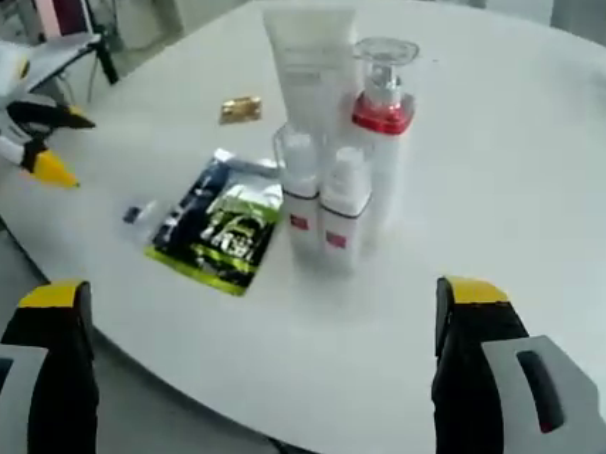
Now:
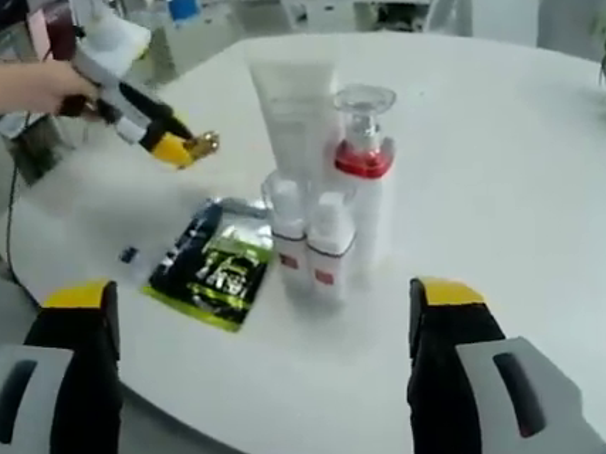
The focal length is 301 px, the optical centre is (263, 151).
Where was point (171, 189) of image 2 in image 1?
[176, 145]
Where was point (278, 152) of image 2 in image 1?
[291, 105]
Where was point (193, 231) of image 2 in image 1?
[199, 190]
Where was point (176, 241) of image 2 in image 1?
[181, 201]
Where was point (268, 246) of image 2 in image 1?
[276, 206]
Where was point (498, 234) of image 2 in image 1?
[511, 208]
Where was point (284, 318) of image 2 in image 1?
[291, 282]
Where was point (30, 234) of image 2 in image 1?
[32, 197]
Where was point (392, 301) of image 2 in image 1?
[403, 269]
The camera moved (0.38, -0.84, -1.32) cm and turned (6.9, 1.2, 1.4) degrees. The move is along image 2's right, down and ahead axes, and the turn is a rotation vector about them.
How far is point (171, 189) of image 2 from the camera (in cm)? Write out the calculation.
Same point in image 1: (176, 145)
Lens distortion: small
Corrected for the turn = (176, 145) rotated by (-6.9, -1.2, -1.4) degrees = (169, 184)
Disparity in y = 184 − 189 = -5 px, too small to triangulate
Depth ≈ 42.3 cm
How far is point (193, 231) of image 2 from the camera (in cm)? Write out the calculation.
Same point in image 1: (199, 190)
Lens distortion: small
Corrected for the turn = (199, 190) rotated by (-6.9, -1.2, -1.4) degrees = (192, 230)
Disparity in x = 192 − 193 = -1 px, too small to triangulate
Depth ≈ 33.6 cm
